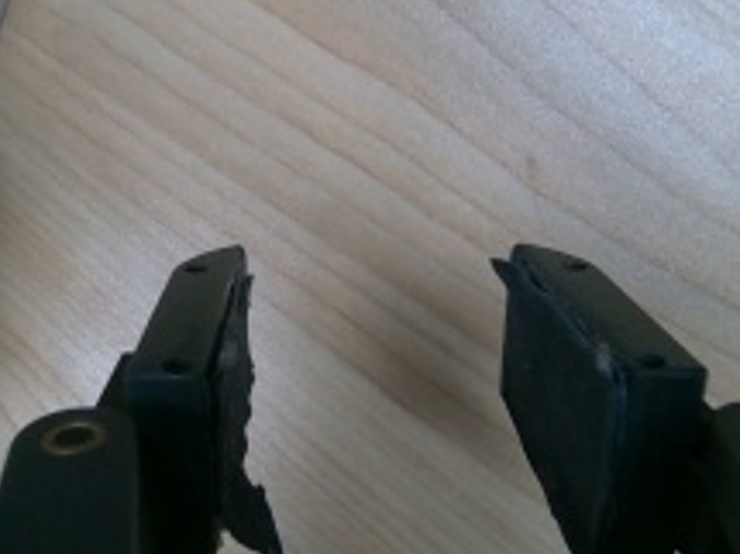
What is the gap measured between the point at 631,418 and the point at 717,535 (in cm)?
1.2

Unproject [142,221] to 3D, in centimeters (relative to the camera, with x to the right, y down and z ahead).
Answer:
(-4.2, -1.0, 13.6)

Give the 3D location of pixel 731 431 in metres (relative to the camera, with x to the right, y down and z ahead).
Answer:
(0.032, 0.014, 0.070)

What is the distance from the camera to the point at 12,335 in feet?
0.454

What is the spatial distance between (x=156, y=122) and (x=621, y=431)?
0.324ft

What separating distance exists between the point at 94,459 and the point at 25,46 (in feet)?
0.331

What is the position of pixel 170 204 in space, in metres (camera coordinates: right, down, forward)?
(-0.037, -0.013, 0.136)

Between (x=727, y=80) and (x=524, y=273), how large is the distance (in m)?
0.065

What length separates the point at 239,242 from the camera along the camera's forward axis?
0.136 m

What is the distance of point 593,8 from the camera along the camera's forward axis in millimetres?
131

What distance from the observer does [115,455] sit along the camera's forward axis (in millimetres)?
65

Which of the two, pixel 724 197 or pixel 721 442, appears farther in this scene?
pixel 724 197

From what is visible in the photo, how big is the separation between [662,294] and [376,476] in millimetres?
60

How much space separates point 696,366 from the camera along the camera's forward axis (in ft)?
0.235

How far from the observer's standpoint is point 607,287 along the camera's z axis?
8.8cm

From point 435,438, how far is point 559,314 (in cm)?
6.0

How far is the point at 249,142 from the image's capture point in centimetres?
13.5

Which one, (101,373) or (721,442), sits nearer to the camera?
(721,442)

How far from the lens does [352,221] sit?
0.444 ft

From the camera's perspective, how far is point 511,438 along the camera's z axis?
5.39 inches

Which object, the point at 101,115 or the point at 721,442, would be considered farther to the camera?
the point at 101,115
